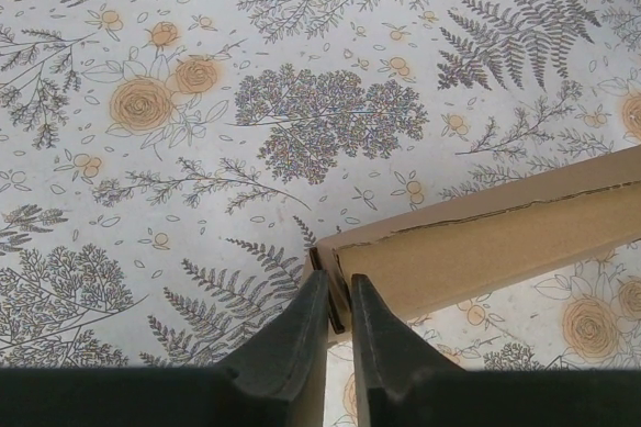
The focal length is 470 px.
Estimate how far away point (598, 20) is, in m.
0.380
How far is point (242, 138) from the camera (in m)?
0.310
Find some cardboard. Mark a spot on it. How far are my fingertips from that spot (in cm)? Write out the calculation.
Where the fingertips would meet: pixel (342, 284), depth ≈ 14.9 cm
Cardboard: pixel (438, 255), depth ≈ 16.2 cm
Forward = object depth - fingertip depth = 16.2 - 14.9 = 1.3 cm
Right of the fingertips ≈ 3.3 cm
Down from the fingertips ≈ -0.8 cm
Total distance = √(forward² + right² + down²) = √(1.3² + 3.3² + (-0.8)²) = 3.6 cm
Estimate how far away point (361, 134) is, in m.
0.322
